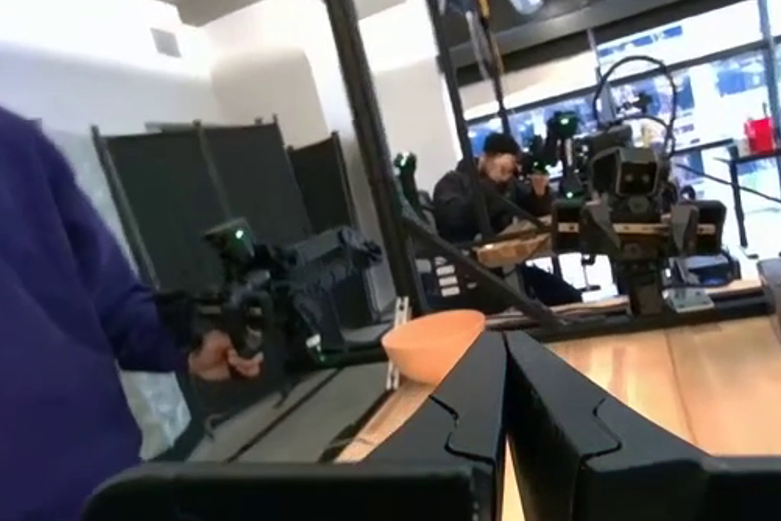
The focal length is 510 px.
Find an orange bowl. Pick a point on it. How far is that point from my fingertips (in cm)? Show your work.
Where the fingertips would meet: pixel (512, 359), depth ≈ 10.9 cm
Orange bowl: pixel (415, 353), depth ≈ 65.4 cm
Forward = object depth − fingertip depth = 65.4 − 10.9 = 54.5 cm
Right of the fingertips ≈ -7.2 cm
Down from the fingertips ≈ 8.4 cm
Total distance = √(forward² + right² + down²) = √(54.5² + (-7.2)² + 8.4²) = 55.6 cm
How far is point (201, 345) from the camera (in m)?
0.672
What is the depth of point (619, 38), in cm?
454.4
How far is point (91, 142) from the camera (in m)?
2.518
